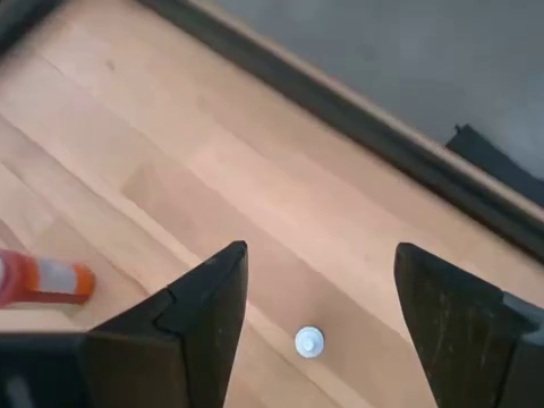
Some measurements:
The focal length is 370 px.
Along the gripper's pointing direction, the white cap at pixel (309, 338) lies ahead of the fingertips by 10.1 cm.
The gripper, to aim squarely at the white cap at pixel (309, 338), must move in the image down.
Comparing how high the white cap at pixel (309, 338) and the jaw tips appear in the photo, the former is lower.
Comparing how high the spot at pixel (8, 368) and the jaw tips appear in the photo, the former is lower.
